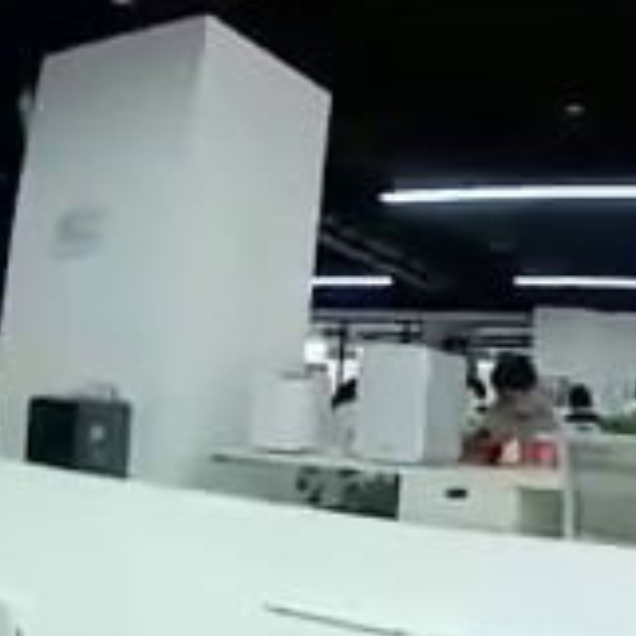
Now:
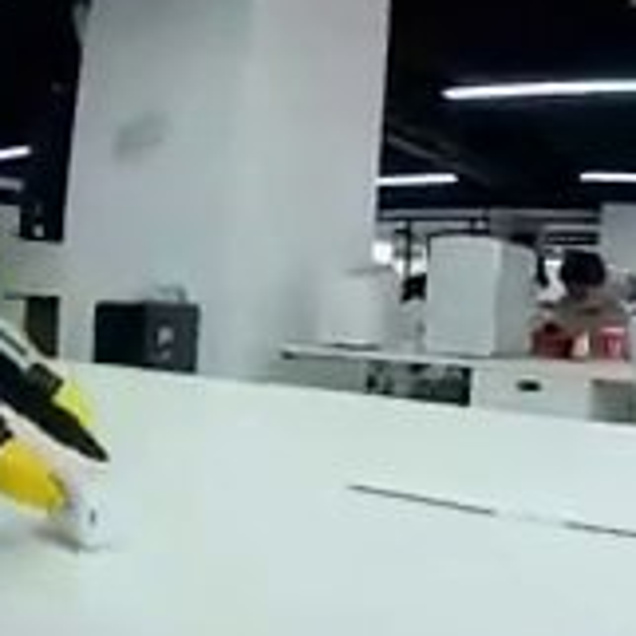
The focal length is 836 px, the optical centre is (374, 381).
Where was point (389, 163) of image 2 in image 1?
[324, 264]
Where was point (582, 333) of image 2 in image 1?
[512, 440]
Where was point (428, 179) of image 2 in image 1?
[363, 281]
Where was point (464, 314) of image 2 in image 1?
[394, 419]
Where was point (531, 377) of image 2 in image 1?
[458, 484]
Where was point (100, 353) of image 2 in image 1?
[33, 450]
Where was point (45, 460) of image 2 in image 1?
moved
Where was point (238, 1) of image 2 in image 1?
[181, 99]
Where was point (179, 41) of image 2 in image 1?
[122, 137]
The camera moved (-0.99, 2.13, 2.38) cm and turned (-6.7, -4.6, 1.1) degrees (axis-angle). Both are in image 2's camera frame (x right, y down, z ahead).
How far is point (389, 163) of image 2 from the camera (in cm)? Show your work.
Same point in image 1: (324, 264)
Lens distortion: small
Corrected for the turn = (324, 264) rotated by (6.7, 4.6, -1.1) degrees = (388, 163)
Disparity in x = 388 - 389 = -1 px, too small to triangulate
Depth ≈ 536.2 cm
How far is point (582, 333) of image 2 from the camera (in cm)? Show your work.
Same point in image 1: (512, 440)
Lens distortion: small
Corrected for the turn = (512, 440) rotated by (6.7, 4.6, -1.1) degrees = (582, 339)
Disparity in y = 339 - 333 = 6 px, too small to triangulate
Depth ≈ 317.9 cm
